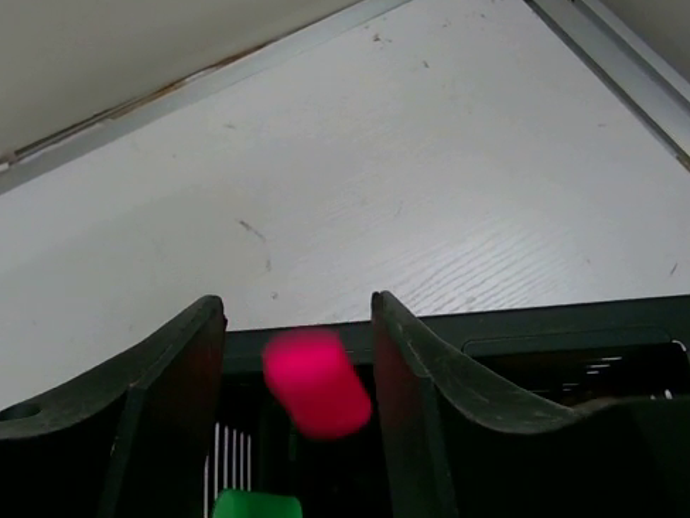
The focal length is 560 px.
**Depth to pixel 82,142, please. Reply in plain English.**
The distance from the camera to pixel 82,142 comes out to 0.411 meters.

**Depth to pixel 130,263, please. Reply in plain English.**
The distance from the camera to pixel 130,263 comes out to 0.363 meters.

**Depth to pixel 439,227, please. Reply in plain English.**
The distance from the camera to pixel 439,227 comes out to 0.350 meters.

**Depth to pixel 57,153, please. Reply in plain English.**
The distance from the camera to pixel 57,153 comes out to 0.410 meters.

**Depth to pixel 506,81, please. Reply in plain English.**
The distance from the camera to pixel 506,81 comes out to 0.387 meters.

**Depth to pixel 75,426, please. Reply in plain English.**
The distance from the camera to pixel 75,426 comes out to 0.063 meters.

